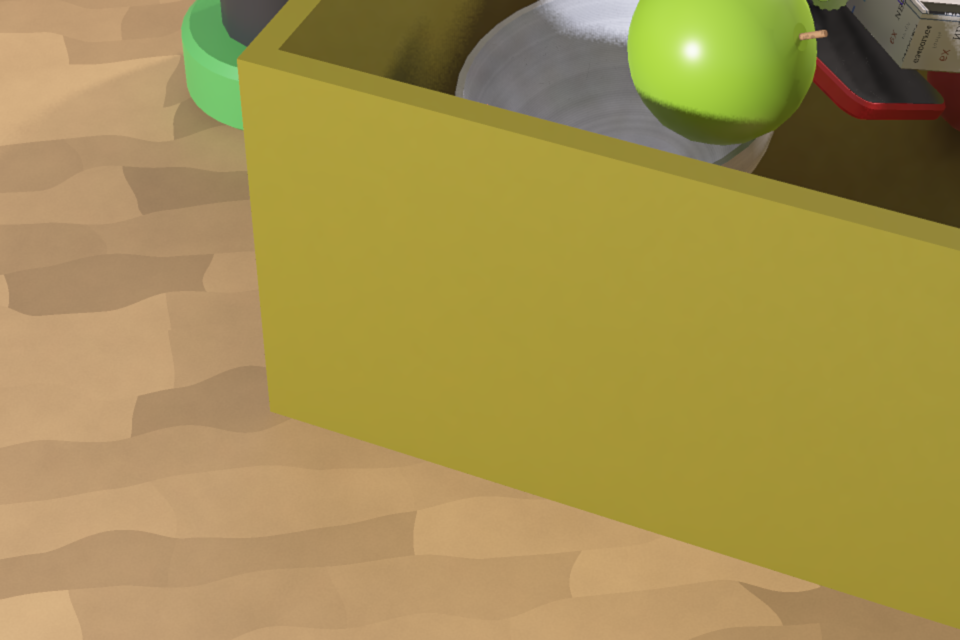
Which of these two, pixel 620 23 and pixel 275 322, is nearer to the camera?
pixel 275 322

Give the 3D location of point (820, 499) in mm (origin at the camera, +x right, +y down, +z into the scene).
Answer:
(120, 63, 847)

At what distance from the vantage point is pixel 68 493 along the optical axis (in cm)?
91.4

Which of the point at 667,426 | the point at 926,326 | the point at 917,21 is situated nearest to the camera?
the point at 926,326

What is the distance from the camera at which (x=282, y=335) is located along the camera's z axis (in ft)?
2.999

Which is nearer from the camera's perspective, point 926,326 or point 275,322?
point 926,326

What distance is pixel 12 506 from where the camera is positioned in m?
0.909

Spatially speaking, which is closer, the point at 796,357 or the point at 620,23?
the point at 796,357

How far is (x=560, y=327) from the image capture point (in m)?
0.848

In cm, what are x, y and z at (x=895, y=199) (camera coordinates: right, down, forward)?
(17.9, -5.2, 103.6)

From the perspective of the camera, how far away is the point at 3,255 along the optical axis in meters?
1.018

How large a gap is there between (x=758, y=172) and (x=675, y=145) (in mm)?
93

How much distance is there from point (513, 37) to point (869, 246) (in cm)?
24.5

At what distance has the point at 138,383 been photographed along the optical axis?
0.959 meters

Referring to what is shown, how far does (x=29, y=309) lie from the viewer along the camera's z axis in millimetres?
992

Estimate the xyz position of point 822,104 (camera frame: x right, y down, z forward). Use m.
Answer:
(0.155, -0.098, 1.087)

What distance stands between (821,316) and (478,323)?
0.134m

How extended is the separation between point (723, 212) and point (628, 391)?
0.318 ft

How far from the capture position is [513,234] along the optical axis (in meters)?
0.829

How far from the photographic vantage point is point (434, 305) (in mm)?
868

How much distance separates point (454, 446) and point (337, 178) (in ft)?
0.407

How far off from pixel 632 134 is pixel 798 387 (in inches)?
7.57

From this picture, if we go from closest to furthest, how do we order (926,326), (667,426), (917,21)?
1. (926,326)
2. (667,426)
3. (917,21)
